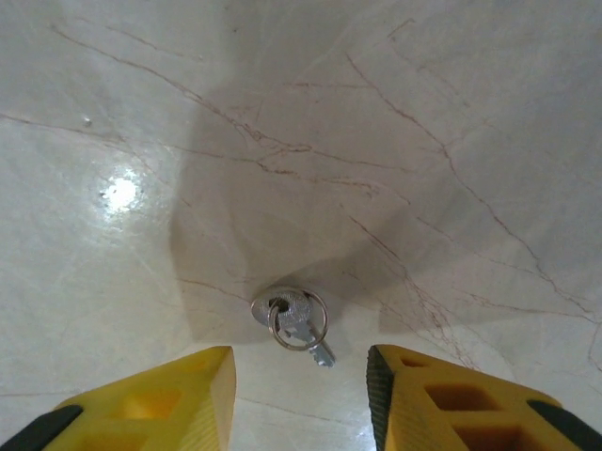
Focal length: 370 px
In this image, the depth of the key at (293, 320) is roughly 3.7 in.
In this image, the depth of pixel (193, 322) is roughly 3.7 in.
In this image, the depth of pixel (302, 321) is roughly 3.7 in.
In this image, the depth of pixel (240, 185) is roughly 3.0 in.
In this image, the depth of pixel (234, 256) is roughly 3.3 in.
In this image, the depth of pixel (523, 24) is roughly 2.5 in.
